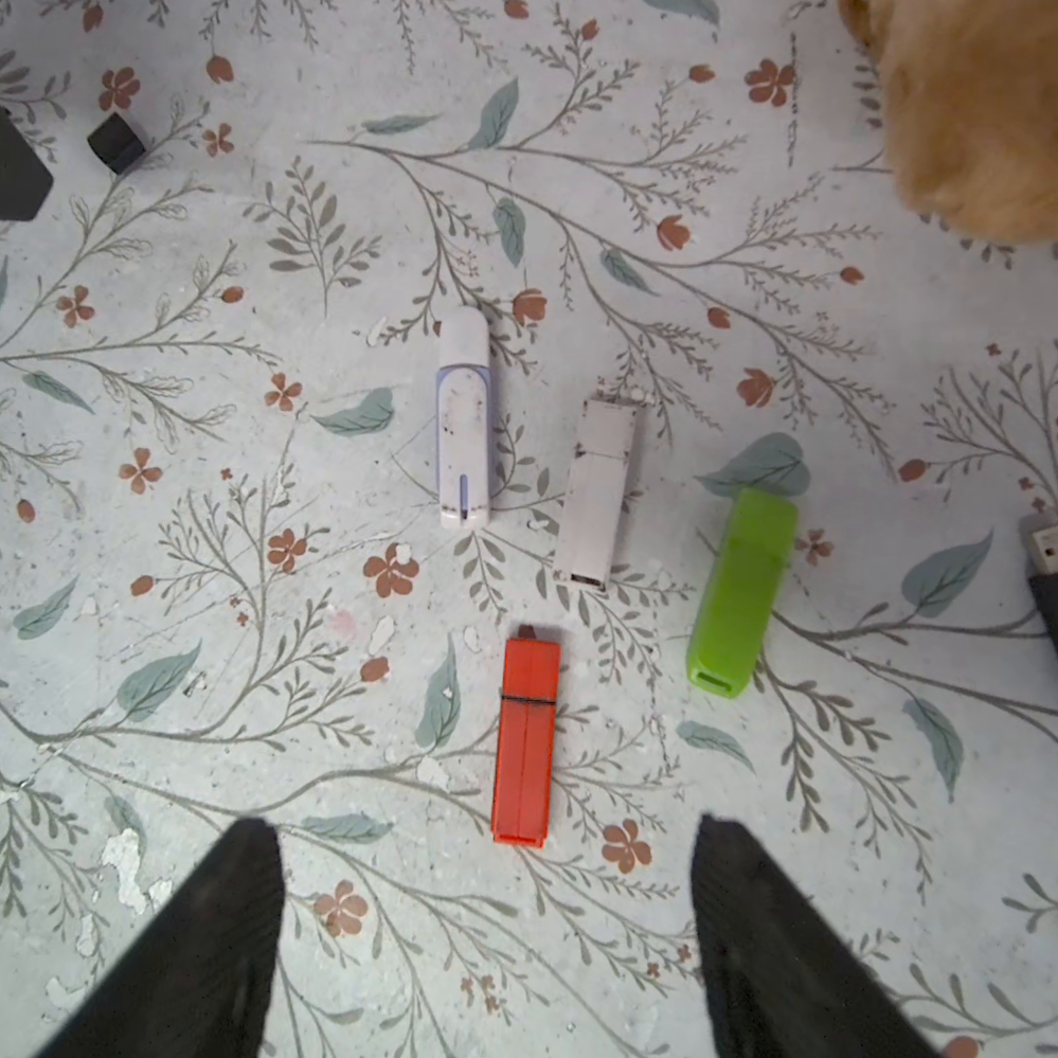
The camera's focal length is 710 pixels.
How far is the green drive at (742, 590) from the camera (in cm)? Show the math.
Real size: about 5.8 cm
Opposite edges: (711, 693), (772, 495)
Apparent size = sqrt((772 - 711)^2 + (693 - 495)^2) = 207 px
Depth = focal length * real size / apparent size = 710 * 5.8 / 207 = 19.9 cm
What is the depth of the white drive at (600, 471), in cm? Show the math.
Real size: about 5.4 cm
Opposite edges: (581, 583), (613, 402)
Apparent size = sqrt((613 - 581)^2 + (583 - 402)^2) = 184 px
Depth = focal length * real size / apparent size = 710 * 5.4 / 184 = 20.8 cm
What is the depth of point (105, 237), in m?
0.257
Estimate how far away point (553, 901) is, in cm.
21.2
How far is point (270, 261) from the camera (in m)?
0.250
